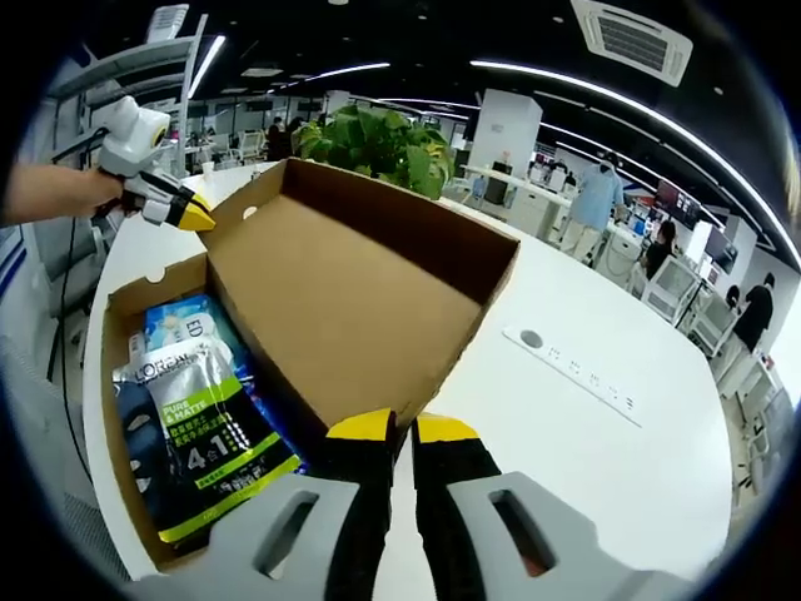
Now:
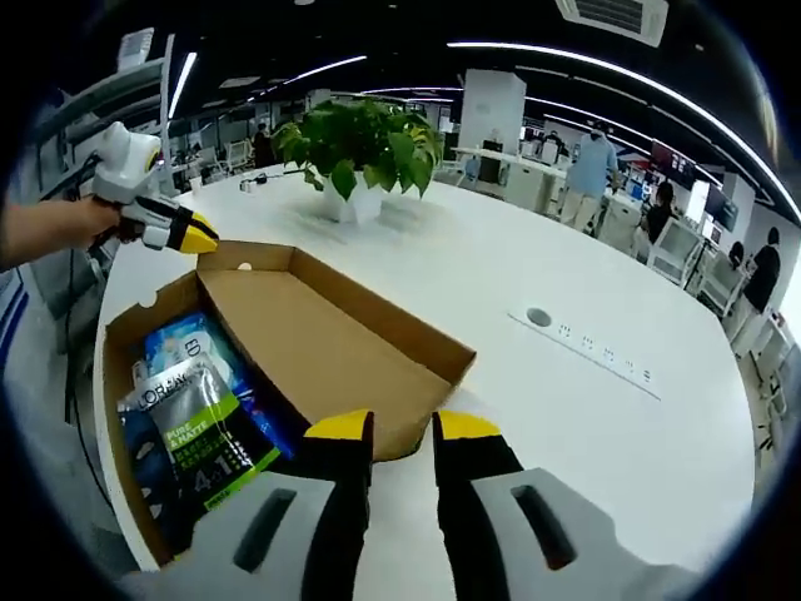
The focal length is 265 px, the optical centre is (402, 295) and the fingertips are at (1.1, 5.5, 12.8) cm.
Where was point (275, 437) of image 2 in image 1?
[273, 421]
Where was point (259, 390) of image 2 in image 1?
[259, 376]
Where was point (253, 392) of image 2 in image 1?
[254, 378]
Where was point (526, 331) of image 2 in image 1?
[517, 350]
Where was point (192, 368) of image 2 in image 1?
[194, 348]
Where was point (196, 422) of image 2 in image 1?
[194, 400]
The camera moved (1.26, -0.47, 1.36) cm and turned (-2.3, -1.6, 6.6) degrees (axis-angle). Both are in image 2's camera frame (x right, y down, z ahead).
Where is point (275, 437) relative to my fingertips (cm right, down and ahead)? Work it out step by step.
Match in image 1: (273, 421)
Lens distortion: too large to triangulate
Depth by eye ~ 16.4 cm
Right of the camera ~ -9.6 cm
Down from the camera ~ 10.8 cm
Offset = (right, down, depth) - fingertips = (-9.6, 10.8, 16.4) - (1.1, 5.5, 12.8) = (-10.7, 5.3, 3.6) cm
If I closed now, would that point be between the fingertips? no
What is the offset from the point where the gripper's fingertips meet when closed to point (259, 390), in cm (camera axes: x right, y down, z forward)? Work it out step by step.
Match in image 1: (259, 376)
Lens distortion: too large to triangulate
Depth by eye ~ 18.9 cm
Right of the camera ~ -12.0 cm
Down from the camera ~ 7.9 cm
Offset = (right, down, depth) - fingertips = (-12.0, 7.9, 18.9) - (1.1, 5.5, 12.8) = (-13.1, 2.4, 6.1) cm
If I closed now, would that point be between the fingertips? no
